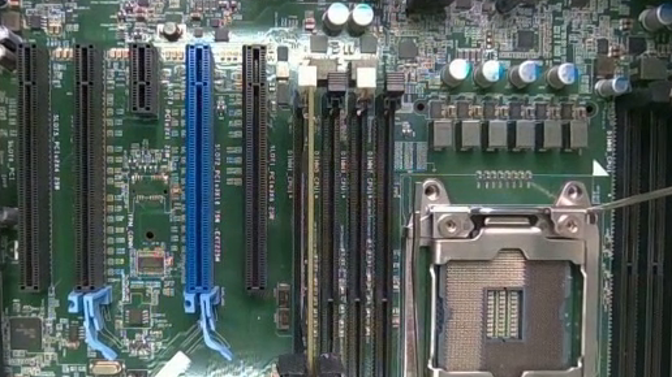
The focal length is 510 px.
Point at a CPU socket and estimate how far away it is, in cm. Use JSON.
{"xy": [511, 316], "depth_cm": 19.9}
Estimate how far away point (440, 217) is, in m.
0.195
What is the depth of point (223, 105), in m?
0.196
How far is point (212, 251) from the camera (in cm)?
19.5
